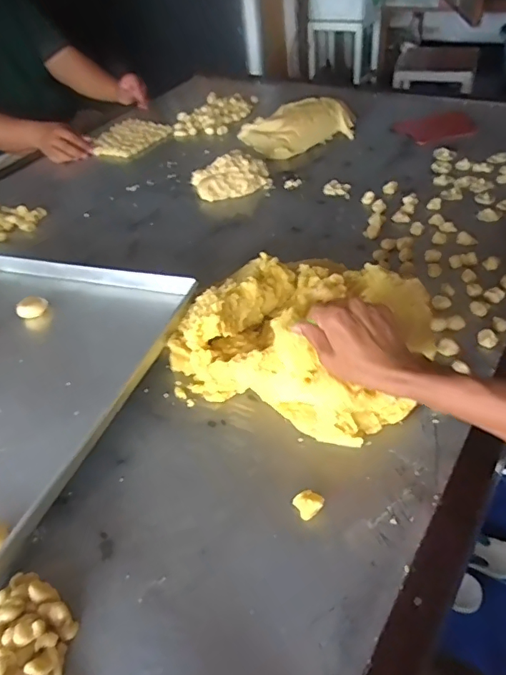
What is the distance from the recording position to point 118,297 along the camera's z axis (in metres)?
0.75

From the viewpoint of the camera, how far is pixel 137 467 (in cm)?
57.6

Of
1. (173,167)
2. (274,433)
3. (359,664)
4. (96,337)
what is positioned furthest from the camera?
(173,167)

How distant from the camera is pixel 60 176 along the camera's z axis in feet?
3.69

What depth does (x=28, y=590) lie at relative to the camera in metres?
0.46

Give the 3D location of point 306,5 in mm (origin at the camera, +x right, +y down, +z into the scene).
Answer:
(261, -1608, 2493)

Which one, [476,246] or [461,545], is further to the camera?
[476,246]

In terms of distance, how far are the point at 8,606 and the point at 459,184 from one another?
912mm

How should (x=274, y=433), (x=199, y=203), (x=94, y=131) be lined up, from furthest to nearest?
(x=94, y=131), (x=199, y=203), (x=274, y=433)

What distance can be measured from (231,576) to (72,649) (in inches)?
5.79

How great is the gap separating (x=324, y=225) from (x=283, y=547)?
552 millimetres

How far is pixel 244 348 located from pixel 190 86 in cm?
109.4

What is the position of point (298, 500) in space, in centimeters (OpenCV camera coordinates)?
(4.5, 16.1, 51.1)

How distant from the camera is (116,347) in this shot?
0.72 m

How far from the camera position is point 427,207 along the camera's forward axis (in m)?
0.89

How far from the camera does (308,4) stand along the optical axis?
2.50 meters

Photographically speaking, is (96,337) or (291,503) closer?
(291,503)

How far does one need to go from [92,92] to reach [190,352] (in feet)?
3.46

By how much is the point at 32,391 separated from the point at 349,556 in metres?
0.43

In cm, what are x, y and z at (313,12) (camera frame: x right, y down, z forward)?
(29.6, -159.3, 252.4)

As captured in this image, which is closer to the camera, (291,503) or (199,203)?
(291,503)

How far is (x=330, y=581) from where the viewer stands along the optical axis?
467 millimetres

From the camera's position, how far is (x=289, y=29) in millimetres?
2473
